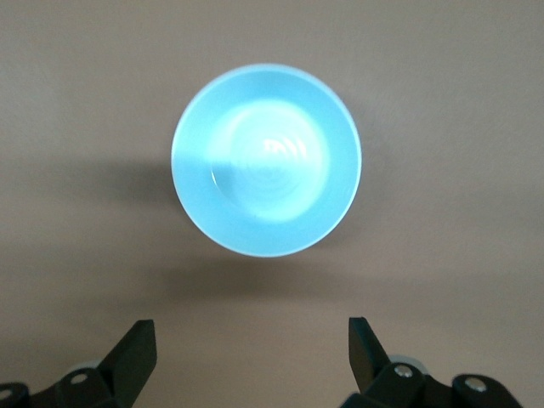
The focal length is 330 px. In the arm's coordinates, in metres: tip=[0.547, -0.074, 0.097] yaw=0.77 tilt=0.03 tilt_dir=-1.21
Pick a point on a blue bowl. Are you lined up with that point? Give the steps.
Blue bowl: at (267, 161)
Spot straight below the gripper: (261, 261)
Offset right in the image ≈ 0.007 m
Offset up in the image ≈ 0.080 m
Image right, in the arm's axes = (cos(yaw), sin(yaw)) = (cos(0.77), sin(0.77)) = (0.718, 0.696)
Image up, in the arm's axes = (-sin(yaw), cos(yaw)) = (-0.696, 0.718)
Move = offset right × image right + offset up × image up = 0.007 × (0.718, 0.696) + 0.080 × (-0.696, 0.718) = (-0.051, 0.062) m
Target = tip + move = (0.547, -0.074) + (-0.051, 0.062) = (0.496, -0.012) m
Distance to move = √((-0.051)² + 0.062²) = 0.080 m
Lined up (within 0.02 m)? 0.080 ≥ 0.02, so no
